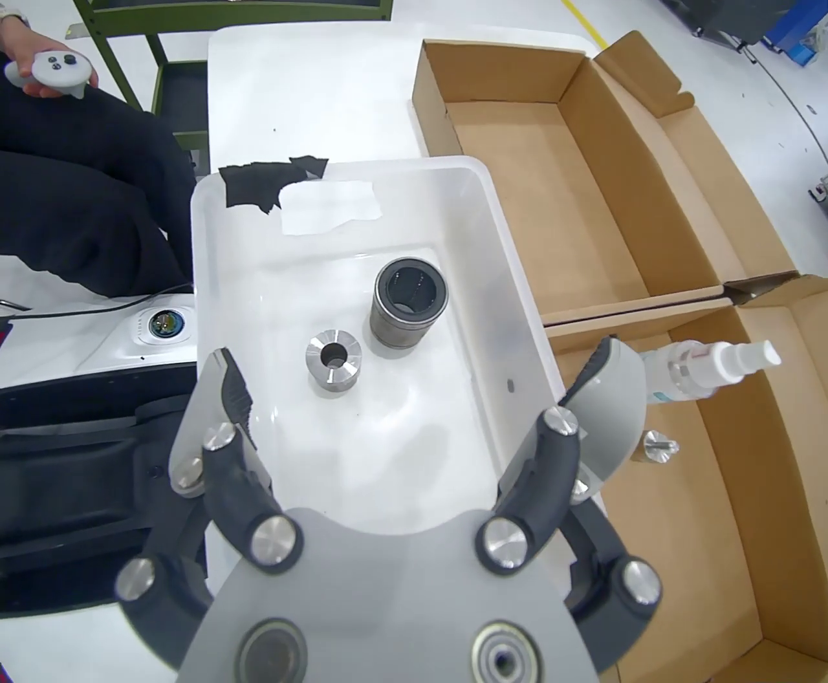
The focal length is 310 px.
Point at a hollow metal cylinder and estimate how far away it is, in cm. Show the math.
Position in the image: (409, 290)
Edges: (402, 348), (416, 258)
Size in the image = √((416 − 402)² + (348 − 258)²) = 91 px
Actual size ≈ 7.3 cm
Distance from the camera = focal length × actual size / size in the image = 310 × 7.3 / 91 = 24.9 cm
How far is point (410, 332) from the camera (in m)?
0.222
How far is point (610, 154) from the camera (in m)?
0.340
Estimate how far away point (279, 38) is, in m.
0.381
